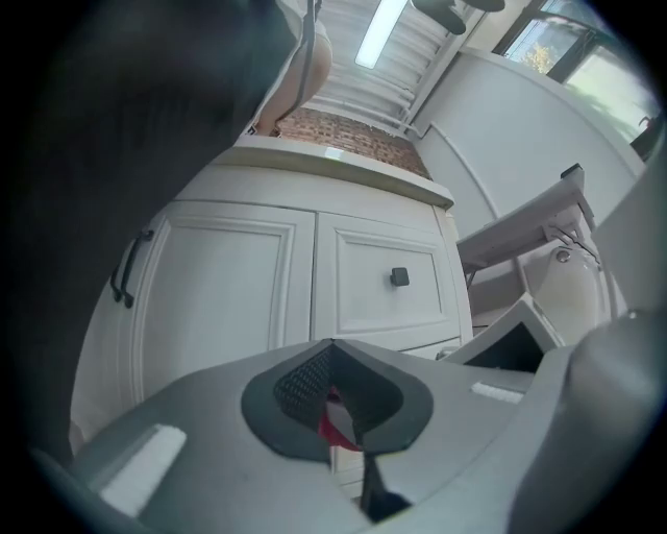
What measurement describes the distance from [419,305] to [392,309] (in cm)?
6.0

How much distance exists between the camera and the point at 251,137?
23.0 cm

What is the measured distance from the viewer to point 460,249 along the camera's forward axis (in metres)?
0.549

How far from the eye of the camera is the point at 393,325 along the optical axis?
22.1 centimetres

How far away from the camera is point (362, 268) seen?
243 millimetres

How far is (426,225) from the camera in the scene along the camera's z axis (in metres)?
0.320

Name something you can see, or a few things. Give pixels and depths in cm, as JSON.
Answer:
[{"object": "cabinet", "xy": [230, 282], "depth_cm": 18.7}]

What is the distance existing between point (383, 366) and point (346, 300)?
0.488ft

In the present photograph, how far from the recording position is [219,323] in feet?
0.546

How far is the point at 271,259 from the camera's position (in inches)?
8.36

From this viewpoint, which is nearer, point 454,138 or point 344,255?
point 344,255

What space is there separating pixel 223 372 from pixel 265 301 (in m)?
0.139

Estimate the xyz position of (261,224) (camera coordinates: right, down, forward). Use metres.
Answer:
(-0.108, -0.061, 0.222)

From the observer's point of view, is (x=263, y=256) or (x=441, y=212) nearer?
(x=263, y=256)

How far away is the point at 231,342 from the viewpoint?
0.536ft

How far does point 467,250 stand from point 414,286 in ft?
1.686

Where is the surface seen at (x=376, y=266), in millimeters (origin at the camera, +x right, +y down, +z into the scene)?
(72, 2, 252)

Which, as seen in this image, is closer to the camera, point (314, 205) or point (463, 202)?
point (314, 205)
